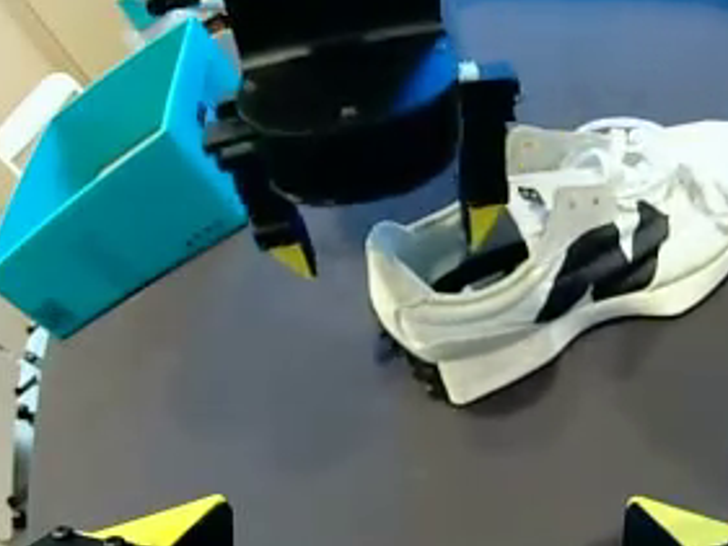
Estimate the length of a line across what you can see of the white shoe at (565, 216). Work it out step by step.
Physical size ≈ 12.6 cm
Edge pixels: (528, 128), (609, 319)
Size in pixels = √((609 - 528)² + (319 - 128)²) = 207 px
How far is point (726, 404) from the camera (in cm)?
28.8
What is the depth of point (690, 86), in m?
0.442
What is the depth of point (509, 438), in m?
0.327
